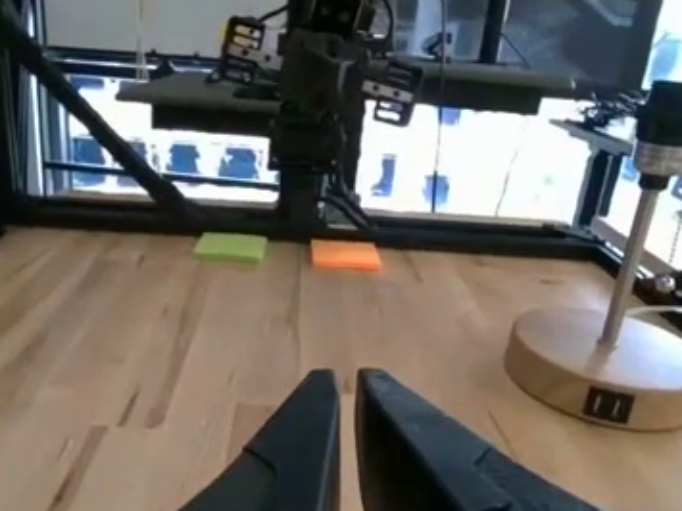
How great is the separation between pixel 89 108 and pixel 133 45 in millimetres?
2397

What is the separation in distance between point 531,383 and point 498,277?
0.250 m

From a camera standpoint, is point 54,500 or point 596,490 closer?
point 54,500

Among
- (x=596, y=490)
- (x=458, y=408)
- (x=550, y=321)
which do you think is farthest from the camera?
(x=550, y=321)

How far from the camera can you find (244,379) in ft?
1.457

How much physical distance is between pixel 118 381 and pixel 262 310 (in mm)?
168

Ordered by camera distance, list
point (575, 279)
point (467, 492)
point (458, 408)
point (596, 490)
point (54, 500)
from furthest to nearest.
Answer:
1. point (575, 279)
2. point (458, 408)
3. point (596, 490)
4. point (54, 500)
5. point (467, 492)

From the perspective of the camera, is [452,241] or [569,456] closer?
[569,456]

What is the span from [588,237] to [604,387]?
42.2 centimetres

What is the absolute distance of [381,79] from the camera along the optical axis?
587 millimetres

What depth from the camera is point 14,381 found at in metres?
0.410

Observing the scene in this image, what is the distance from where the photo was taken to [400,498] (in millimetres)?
77

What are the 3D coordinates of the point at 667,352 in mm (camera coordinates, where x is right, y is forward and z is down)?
(240, 475, 72)

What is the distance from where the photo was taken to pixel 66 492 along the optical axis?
0.316m

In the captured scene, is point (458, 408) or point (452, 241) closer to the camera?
point (458, 408)

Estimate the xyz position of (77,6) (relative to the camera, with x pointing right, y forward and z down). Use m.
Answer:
(-1.199, 2.784, -1.131)

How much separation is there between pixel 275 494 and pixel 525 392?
438mm

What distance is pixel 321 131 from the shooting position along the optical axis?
705 mm

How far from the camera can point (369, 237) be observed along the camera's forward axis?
76.3 cm

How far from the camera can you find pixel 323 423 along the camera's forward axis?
0.080 meters

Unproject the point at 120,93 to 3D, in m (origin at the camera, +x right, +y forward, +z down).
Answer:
(-0.388, 1.074, -0.284)

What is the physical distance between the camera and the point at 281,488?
0.206ft

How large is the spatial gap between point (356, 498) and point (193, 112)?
878 millimetres
